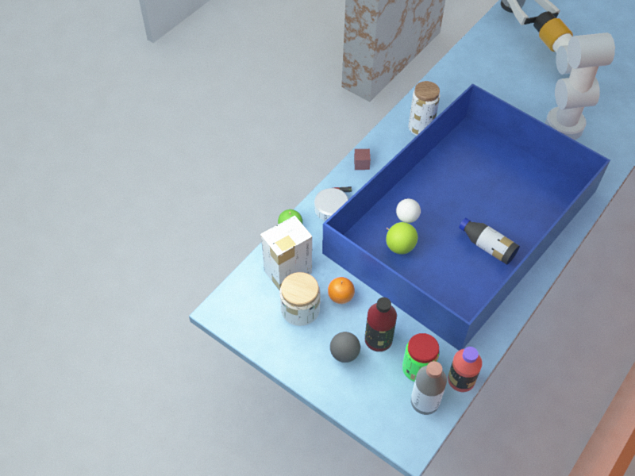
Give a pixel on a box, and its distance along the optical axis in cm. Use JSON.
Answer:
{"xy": [286, 251], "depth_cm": 171.9}

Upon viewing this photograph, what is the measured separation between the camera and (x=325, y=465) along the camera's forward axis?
2269 millimetres

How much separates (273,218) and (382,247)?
93.3 cm

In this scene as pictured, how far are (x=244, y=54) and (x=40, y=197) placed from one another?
3.331 feet

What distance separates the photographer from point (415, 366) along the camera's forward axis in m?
1.641

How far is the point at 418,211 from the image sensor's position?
72.99 inches

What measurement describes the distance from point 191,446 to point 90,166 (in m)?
1.155

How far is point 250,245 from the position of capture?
2.710 metres

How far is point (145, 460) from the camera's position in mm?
2272

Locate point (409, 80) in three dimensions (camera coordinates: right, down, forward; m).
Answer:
(0.367, -0.632, 3.184)

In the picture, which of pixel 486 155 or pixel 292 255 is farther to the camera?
pixel 486 155

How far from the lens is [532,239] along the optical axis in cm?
192.0

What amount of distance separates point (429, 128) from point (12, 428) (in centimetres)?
147.8

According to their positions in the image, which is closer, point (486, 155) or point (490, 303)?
point (490, 303)

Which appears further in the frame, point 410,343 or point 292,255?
point 292,255

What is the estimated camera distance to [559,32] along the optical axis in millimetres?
2197

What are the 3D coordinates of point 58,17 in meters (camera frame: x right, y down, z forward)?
(-1.106, -0.943, 3.390)

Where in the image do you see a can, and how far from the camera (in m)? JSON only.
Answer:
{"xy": [329, 202], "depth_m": 1.939}

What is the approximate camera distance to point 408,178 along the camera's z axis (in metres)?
2.028
